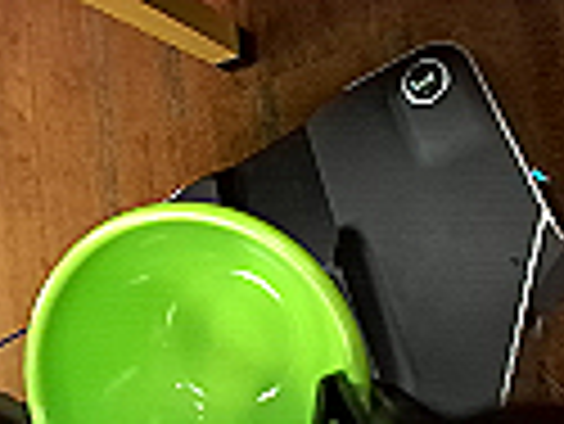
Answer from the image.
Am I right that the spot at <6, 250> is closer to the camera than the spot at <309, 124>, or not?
No
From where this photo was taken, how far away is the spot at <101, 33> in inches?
49.9
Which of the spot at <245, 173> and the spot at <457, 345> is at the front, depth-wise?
spot at <457, 345>
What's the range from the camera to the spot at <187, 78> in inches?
42.3
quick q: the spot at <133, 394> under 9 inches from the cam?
Yes
